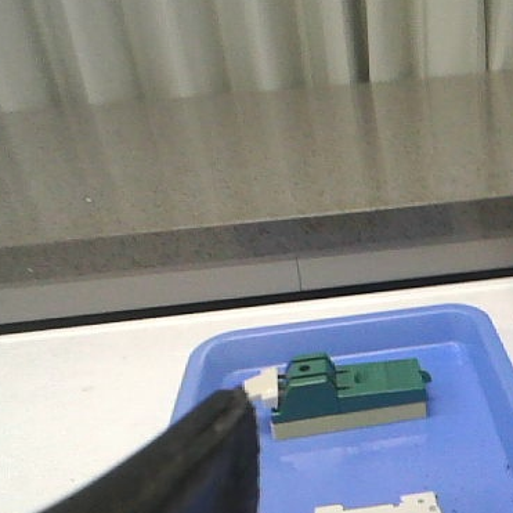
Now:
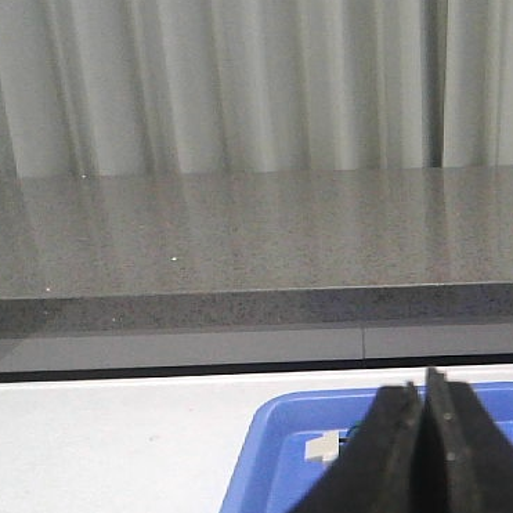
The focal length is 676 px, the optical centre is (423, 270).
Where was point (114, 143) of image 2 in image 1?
[11, 75]
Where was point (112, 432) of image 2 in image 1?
[42, 385]
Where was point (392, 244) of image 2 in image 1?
[320, 169]
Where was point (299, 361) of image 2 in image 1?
[234, 297]
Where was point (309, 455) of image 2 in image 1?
[248, 394]
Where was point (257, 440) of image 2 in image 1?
[194, 382]
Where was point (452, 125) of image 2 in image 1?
[377, 36]
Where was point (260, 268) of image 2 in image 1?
[183, 204]
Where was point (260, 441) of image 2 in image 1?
[197, 383]
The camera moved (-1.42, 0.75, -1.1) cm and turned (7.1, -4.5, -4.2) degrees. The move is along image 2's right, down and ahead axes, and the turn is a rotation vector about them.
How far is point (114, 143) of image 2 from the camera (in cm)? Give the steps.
In image 1: (11, 75)
Lens distortion: too large to triangulate
Depth by eye: about 121.5 cm
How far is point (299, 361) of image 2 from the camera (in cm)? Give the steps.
In image 1: (234, 297)
Lens distortion: small
Without the rotation = (234, 297) rotated by (-7.1, 4.5, 4.2) degrees = (284, 368)
Shift in x = 284 - 299 = -15 px
Pixels from centre = 284 - 423 = -139 px
Depth = (focal length * move right - pixels from centre * move ahead) / shift = (676 * (-1.42) - (-139) * (-1.1)) / (-15) = (-959.92 - 152.9) / (-15) = -1112.82 / (-15) = 74.2 cm
